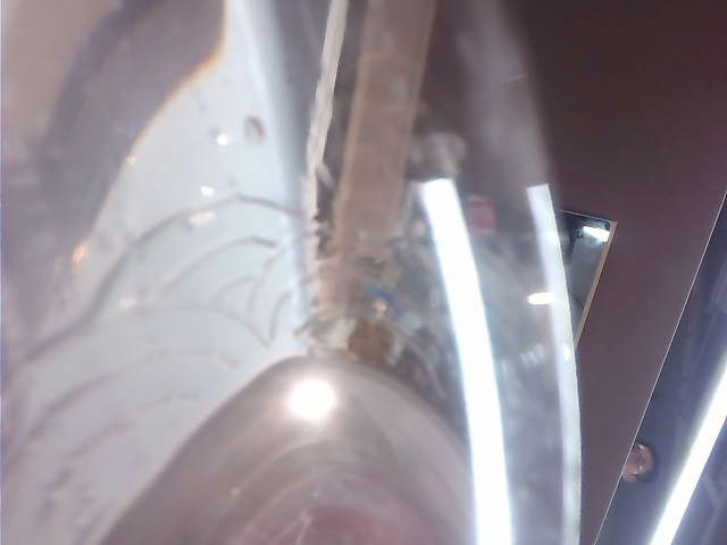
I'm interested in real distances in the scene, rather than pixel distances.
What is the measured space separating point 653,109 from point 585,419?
1.022ft

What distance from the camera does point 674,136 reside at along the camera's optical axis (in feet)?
1.556

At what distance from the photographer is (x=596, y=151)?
496mm

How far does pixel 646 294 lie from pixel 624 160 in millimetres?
131

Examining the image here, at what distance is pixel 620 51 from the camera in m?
0.477

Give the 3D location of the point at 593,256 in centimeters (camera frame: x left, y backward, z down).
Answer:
(-22.0, -51.1, -1.5)

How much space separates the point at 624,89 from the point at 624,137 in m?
0.044

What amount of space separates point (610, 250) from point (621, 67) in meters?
0.170

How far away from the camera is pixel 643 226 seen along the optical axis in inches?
19.46

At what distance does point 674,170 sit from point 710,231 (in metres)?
0.065

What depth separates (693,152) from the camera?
472mm

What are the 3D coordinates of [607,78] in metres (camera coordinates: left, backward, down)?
(-0.221, -0.483, -0.179)

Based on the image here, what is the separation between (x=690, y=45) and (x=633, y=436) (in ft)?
1.231

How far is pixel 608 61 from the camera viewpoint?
481mm

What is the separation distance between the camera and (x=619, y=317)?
0.514 meters

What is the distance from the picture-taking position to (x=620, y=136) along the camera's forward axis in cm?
48.8

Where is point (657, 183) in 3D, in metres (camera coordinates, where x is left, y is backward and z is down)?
(-0.268, -0.485, -0.082)

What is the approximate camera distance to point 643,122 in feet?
1.574
